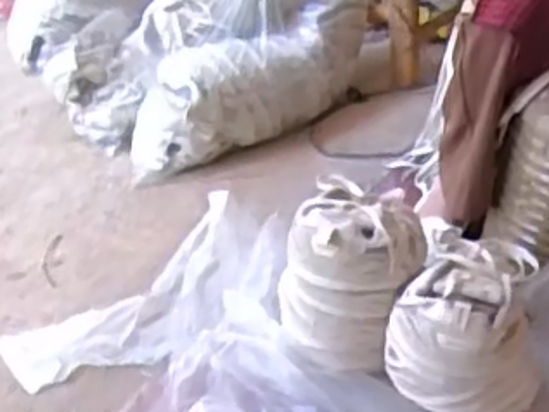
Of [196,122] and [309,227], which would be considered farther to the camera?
[196,122]

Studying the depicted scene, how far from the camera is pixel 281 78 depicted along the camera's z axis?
5.295 feet

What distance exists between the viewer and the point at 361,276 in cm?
104.2

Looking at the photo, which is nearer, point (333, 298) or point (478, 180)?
point (333, 298)

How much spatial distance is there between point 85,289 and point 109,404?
0.24m

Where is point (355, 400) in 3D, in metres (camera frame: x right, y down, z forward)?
(0.096, 0.231, 1.156)

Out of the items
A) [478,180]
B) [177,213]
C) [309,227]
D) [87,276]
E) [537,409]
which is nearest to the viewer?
[309,227]

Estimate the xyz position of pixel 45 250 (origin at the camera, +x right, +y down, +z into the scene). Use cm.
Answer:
(-35.1, 6.8, 147.7)

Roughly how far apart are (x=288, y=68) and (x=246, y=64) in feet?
0.25

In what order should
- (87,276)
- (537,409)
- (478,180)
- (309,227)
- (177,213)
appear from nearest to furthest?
(309,227) → (537,409) → (478,180) → (87,276) → (177,213)

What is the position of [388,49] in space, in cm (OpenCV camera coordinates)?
(20.9, -28.9, 182.6)

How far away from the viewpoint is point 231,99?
1.58 meters

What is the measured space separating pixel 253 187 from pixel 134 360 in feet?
1.39

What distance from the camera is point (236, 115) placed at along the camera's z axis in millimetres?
1597

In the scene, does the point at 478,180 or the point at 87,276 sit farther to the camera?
the point at 87,276

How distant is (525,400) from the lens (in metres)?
1.13

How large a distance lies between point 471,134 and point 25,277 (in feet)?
2.20

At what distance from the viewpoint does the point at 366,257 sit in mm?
1030

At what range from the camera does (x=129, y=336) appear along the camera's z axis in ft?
4.18

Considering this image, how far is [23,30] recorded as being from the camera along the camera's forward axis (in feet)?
5.53

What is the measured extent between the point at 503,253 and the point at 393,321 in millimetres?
146

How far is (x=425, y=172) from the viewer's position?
1543 mm

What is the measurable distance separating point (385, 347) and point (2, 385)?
513mm
